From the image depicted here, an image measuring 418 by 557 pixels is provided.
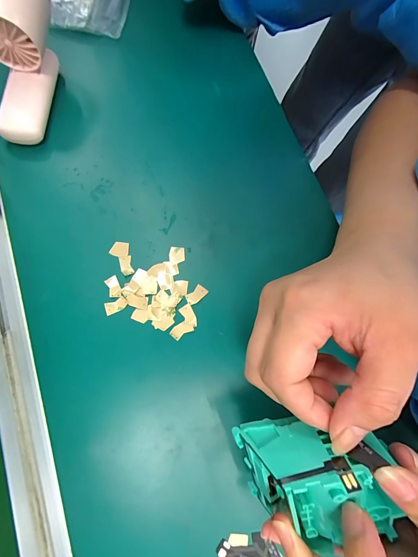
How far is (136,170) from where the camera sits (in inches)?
10.62

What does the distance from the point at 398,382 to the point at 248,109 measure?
0.306 metres

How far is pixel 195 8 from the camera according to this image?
322 millimetres

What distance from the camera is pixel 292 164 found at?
0.988 feet

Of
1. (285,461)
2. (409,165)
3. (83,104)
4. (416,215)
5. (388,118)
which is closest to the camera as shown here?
(285,461)

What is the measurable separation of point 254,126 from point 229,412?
297 millimetres

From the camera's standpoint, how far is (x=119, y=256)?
248 mm

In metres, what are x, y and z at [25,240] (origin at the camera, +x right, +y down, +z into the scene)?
(-0.178, -0.036, 0.245)

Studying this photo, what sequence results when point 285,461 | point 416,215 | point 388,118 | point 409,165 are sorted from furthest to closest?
point 388,118, point 409,165, point 416,215, point 285,461

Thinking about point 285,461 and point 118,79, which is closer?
point 285,461

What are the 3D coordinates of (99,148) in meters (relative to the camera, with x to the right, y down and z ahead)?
(-0.114, -0.132, 0.276)

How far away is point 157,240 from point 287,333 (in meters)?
0.160

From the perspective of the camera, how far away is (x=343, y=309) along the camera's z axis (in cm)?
13.7

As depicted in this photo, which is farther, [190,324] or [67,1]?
[67,1]

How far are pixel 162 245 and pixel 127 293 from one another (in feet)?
0.185

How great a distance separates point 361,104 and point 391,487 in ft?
2.436

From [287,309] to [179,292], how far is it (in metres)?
0.123

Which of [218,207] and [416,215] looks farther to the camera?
[218,207]

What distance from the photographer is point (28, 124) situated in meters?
0.253

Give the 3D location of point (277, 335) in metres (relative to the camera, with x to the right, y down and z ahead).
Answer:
(0.033, 0.029, 0.141)

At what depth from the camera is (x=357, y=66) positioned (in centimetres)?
54.6

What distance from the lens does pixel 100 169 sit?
268 mm

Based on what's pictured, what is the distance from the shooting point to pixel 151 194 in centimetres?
26.8
